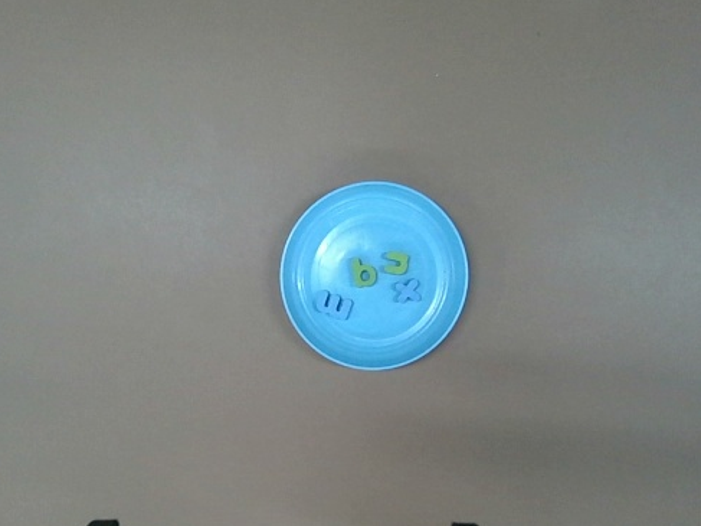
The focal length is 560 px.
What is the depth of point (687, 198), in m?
0.585
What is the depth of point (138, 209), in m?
0.624
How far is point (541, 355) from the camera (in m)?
0.615
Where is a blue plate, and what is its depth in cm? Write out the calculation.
Pixel: (439, 222)
Endpoints: (279, 275), (468, 275)
Apparent size = 468 - 279 = 189 px
True size ≈ 20.1 cm
Distance from the camera = focal length · true size / apparent size = 560 · 20.1 / 189 = 59.6 cm
